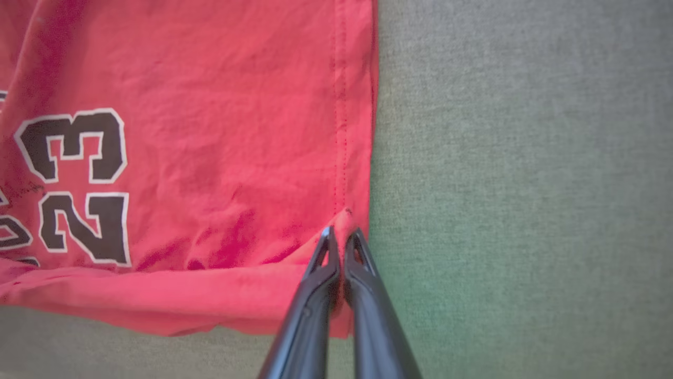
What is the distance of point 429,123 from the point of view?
0.375 ft

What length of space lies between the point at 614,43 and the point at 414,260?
12.3 cm

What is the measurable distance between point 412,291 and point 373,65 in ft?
0.35

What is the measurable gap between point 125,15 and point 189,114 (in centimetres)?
7.1

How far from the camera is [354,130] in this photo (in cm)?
11.6

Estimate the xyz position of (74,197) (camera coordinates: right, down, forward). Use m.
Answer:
(-0.158, -0.009, 0.151)

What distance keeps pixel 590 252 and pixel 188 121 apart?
0.20m

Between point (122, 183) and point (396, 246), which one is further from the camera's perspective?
point (122, 183)

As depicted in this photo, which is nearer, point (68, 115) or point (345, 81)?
point (345, 81)

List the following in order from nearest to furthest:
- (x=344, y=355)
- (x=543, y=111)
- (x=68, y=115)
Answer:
(x=543, y=111) → (x=344, y=355) → (x=68, y=115)

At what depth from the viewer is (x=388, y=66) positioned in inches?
4.61

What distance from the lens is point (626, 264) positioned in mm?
101

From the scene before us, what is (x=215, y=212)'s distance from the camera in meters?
0.13

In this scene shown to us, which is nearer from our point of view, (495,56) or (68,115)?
(495,56)

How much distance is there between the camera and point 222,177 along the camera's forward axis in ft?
0.43

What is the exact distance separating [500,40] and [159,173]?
176mm

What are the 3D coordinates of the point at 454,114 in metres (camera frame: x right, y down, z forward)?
(0.051, -0.042, 0.112)

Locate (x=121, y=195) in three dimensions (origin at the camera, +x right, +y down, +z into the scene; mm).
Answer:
(-122, -9, 144)

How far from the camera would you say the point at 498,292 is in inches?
4.46

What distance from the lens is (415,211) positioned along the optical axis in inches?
4.64

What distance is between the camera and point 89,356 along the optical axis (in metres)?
0.18

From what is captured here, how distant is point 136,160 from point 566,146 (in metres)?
0.21

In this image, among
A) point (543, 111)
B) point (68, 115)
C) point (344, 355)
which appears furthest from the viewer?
point (68, 115)
